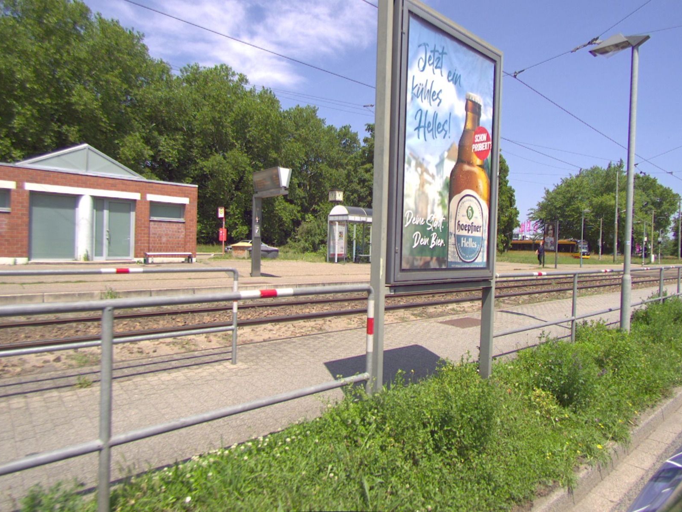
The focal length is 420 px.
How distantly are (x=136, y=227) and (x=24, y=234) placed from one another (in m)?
3.67

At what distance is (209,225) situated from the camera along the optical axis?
173 feet

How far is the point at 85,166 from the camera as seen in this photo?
15.9 meters

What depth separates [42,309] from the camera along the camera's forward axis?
778 centimetres

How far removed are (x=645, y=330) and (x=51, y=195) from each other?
58.4 ft

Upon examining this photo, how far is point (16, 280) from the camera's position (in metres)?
10.5

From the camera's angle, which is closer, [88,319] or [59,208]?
[88,319]

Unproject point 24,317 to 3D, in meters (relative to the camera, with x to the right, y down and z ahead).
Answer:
(-5.55, 1.03, 7.44)

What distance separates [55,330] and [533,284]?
629 inches

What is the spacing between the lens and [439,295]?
12.6 meters

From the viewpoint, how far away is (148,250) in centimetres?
1745

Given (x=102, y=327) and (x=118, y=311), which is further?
(x=118, y=311)

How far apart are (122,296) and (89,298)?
62cm

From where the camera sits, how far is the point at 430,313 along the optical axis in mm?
8961

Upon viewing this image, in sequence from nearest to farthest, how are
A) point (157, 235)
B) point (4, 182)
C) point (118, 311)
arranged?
point (118, 311) → point (4, 182) → point (157, 235)

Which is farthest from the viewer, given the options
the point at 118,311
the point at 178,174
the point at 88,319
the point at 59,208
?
the point at 178,174

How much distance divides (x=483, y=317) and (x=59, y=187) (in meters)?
15.4

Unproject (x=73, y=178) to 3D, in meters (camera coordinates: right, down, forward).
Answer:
(-9.84, -2.73, 15.56)

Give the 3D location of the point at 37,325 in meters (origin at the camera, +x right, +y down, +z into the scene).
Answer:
(-4.68, 1.03, 6.53)

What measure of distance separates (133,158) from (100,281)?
3864 centimetres

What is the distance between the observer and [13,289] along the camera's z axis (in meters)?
8.55

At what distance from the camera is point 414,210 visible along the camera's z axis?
297 cm

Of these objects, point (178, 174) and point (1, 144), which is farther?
point (178, 174)
